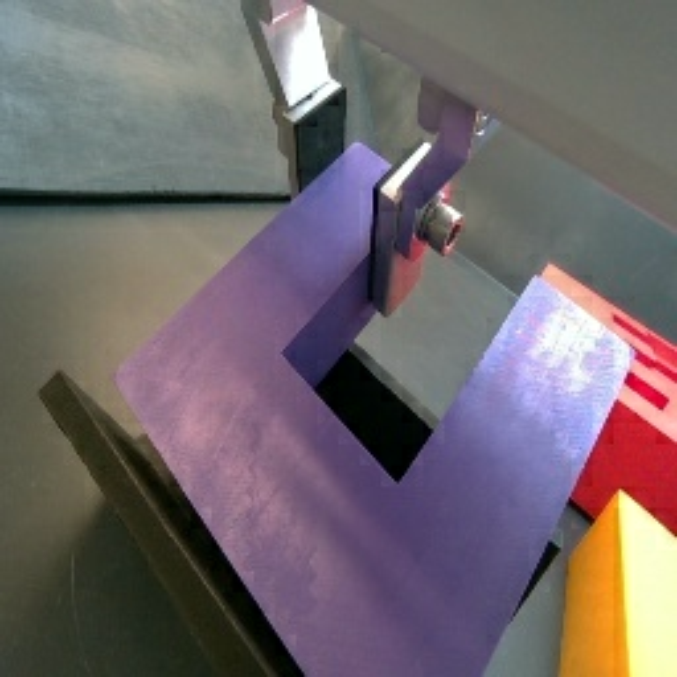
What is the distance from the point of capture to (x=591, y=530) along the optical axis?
0.622 ft

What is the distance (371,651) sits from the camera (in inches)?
3.22

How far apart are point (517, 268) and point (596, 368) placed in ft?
1.412

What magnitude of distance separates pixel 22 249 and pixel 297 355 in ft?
0.525

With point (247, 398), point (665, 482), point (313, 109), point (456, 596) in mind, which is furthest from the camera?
point (665, 482)

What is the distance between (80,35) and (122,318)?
161 mm

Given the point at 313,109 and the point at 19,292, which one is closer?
the point at 313,109

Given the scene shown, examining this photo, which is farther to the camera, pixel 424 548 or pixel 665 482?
pixel 665 482

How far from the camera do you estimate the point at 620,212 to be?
448 mm

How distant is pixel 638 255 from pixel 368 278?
450mm

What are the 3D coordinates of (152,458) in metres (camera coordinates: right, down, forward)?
(-0.059, 0.030, 0.136)

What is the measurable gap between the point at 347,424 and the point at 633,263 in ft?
1.467

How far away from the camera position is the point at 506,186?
1.639 ft

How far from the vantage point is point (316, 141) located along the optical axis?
0.133 meters

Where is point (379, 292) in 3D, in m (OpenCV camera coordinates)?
(0.015, -0.011, 0.132)

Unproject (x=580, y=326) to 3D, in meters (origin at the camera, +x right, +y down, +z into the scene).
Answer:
(0.069, -0.002, 0.114)

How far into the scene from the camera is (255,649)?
0.258 feet

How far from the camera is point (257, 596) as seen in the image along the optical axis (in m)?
0.087

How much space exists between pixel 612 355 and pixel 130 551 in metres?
0.142

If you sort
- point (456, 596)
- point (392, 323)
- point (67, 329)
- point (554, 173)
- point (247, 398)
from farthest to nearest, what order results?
point (554, 173), point (392, 323), point (67, 329), point (247, 398), point (456, 596)

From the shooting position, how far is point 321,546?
90 millimetres

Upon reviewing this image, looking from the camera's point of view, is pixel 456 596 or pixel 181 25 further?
pixel 181 25

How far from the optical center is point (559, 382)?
106 millimetres
